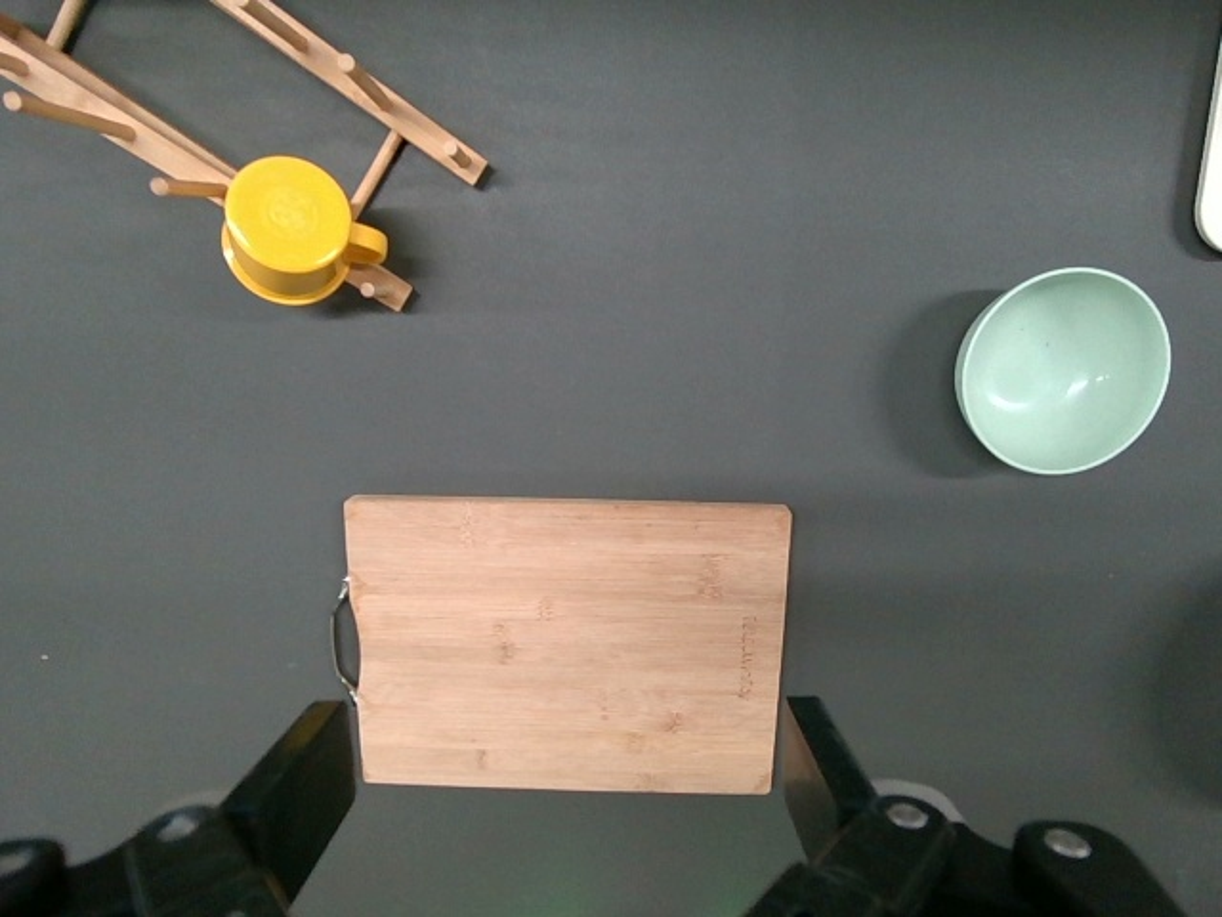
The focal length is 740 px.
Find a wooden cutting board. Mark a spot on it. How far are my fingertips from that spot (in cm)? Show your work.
Where the fingertips would meet: pixel (570, 746), depth ≈ 16.4 cm
Wooden cutting board: pixel (558, 644), depth ≈ 56.8 cm
Ahead = object depth − fingertip depth = 56.8 − 16.4 = 40.4 cm
Right of the fingertips ≈ -3.4 cm
Down from the fingertips ≈ 7.4 cm
Distance = √(ahead² + right² + down²) = √(40.4² + (-3.4)² + 7.4²) = 41.2 cm
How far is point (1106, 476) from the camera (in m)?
0.546
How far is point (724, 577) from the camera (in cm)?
55.3
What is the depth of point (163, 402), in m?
0.545
